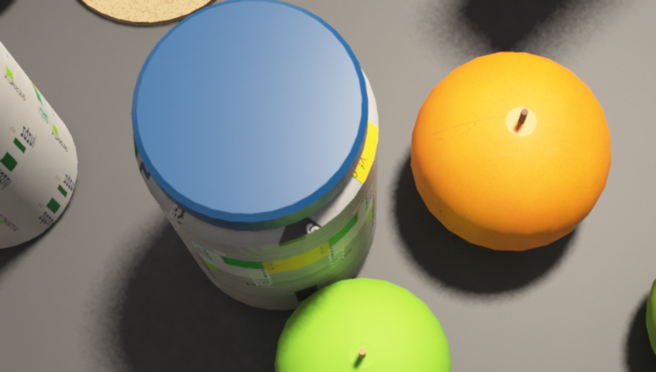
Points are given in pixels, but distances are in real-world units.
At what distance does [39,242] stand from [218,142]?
0.534 feet

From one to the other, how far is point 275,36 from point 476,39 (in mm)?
164

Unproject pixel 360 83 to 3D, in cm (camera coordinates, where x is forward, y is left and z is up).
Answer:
(33.8, -1.0, 3.0)

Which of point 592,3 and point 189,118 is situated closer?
point 189,118

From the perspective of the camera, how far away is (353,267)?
437 mm

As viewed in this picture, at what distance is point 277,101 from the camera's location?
33.7 cm

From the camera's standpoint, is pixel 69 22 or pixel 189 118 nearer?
pixel 189 118

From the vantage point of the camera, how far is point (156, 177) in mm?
333

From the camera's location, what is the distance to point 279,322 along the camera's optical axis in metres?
0.455

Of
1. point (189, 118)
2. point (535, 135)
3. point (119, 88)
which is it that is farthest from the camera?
point (119, 88)

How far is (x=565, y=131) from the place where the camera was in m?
0.402

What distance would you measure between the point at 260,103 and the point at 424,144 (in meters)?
0.100

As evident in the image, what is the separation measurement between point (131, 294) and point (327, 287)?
0.091 meters

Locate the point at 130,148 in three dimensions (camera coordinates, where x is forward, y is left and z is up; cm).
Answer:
(47.7, 8.3, 1.6)

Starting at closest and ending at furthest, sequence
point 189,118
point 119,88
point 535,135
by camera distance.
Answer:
point 189,118
point 535,135
point 119,88

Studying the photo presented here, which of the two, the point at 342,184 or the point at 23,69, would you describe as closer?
the point at 342,184

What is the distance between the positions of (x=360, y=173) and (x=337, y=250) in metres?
0.049

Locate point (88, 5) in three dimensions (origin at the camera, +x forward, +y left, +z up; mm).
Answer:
(493, 103, 78)

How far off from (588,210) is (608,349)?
6.3 centimetres

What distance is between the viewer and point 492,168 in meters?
0.401

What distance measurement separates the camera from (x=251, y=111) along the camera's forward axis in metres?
0.336

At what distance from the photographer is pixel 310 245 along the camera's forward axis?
0.360 m

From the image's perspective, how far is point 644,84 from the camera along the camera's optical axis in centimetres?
47.7
